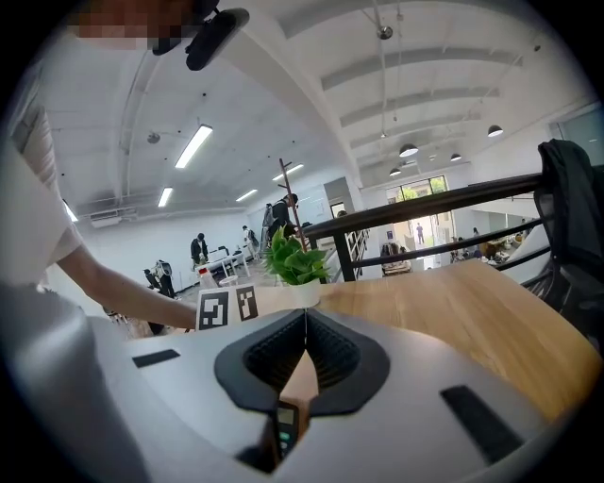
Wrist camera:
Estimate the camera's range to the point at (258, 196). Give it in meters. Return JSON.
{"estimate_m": 6.61}
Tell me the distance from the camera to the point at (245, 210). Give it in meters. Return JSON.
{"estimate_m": 7.03}
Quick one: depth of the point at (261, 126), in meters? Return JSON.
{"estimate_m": 3.04}
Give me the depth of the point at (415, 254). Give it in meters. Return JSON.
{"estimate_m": 0.56}
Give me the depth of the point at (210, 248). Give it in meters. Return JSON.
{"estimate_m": 5.67}
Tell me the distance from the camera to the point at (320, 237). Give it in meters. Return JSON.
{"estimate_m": 0.73}
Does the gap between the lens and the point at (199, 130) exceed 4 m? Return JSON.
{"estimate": false}
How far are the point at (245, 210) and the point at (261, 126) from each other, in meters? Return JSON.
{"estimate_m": 4.64}
